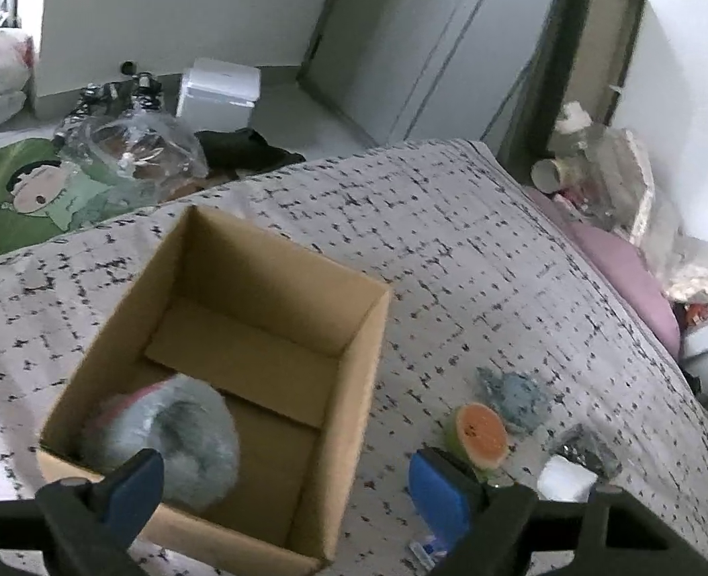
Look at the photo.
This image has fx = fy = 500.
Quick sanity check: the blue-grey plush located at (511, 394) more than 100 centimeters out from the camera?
No
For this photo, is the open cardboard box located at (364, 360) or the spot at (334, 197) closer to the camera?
In the comparison between the open cardboard box located at (364, 360) and the spot at (334, 197), the closer to the camera is the open cardboard box located at (364, 360).
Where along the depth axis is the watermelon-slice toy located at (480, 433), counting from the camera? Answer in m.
The watermelon-slice toy located at (480, 433) appears at a camera distance of 0.371 meters.
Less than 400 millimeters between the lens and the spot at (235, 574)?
Yes
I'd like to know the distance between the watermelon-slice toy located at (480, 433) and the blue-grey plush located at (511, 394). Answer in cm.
The 3D distance between the watermelon-slice toy located at (480, 433) and the blue-grey plush located at (511, 394) comes to 7.8 centimeters.
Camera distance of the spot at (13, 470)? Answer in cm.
From where the picture was taken, the spot at (13, 470) is about 23.9 centimeters away.
